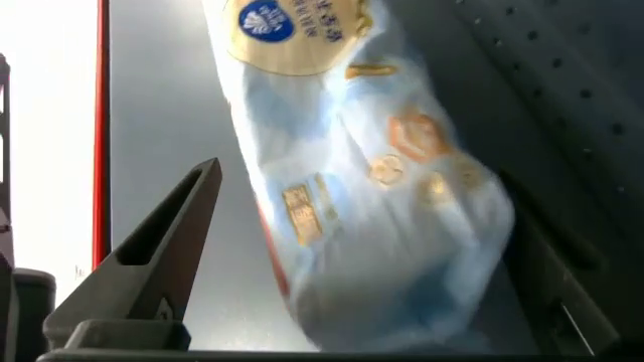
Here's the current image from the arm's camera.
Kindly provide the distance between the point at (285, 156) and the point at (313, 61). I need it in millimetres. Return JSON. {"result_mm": 43}
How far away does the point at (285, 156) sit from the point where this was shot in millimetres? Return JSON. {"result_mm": 104}
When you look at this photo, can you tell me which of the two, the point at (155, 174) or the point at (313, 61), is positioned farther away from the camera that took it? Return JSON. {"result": "point at (155, 174)"}
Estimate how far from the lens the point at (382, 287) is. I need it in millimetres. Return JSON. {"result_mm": 85}
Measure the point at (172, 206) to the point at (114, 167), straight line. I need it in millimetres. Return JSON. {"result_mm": 177}
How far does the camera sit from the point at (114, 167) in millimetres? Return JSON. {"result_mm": 241}
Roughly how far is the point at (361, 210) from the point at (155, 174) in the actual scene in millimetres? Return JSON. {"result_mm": 194}
